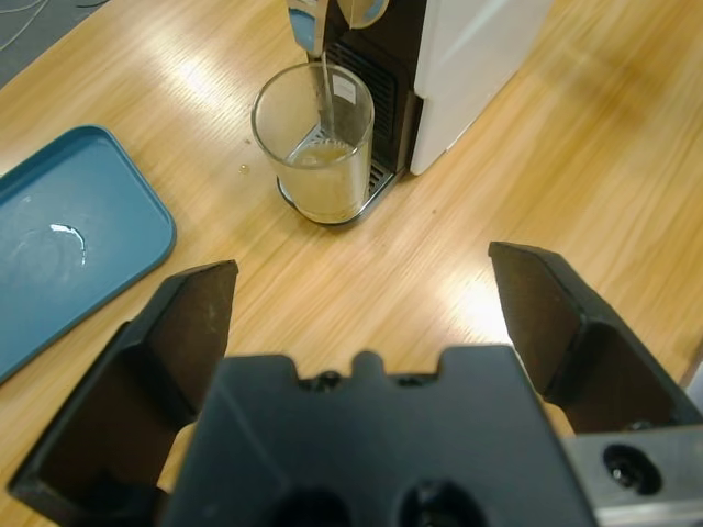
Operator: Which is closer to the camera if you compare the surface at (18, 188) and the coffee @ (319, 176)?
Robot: coffee @ (319, 176)
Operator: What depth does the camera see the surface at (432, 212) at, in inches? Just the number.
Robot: 11.5
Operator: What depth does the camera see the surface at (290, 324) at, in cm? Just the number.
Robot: 27.1
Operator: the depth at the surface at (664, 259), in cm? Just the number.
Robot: 28.0
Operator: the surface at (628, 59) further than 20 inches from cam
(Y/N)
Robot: N
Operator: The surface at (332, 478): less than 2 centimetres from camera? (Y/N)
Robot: N
